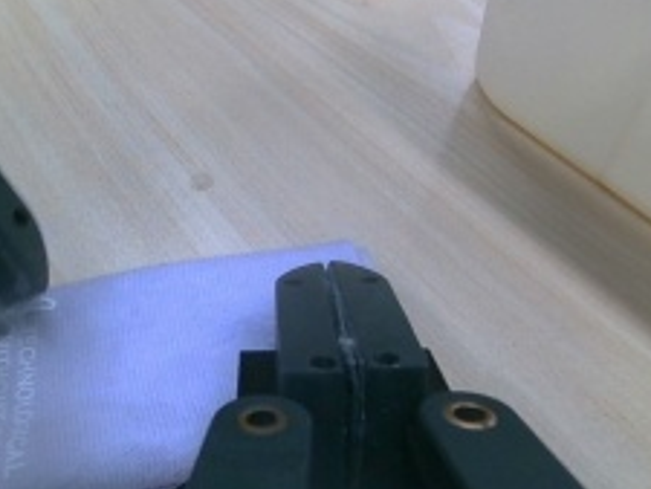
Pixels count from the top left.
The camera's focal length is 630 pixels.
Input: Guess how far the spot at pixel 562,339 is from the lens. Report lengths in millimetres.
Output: Approximately 139 millimetres.
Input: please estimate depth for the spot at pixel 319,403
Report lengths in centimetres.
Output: Approximately 7.4 centimetres.
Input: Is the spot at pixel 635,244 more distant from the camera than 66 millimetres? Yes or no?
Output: Yes.
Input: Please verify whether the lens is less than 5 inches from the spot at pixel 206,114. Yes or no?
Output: No.
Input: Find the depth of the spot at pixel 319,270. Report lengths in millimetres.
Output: Approximately 98 millimetres.
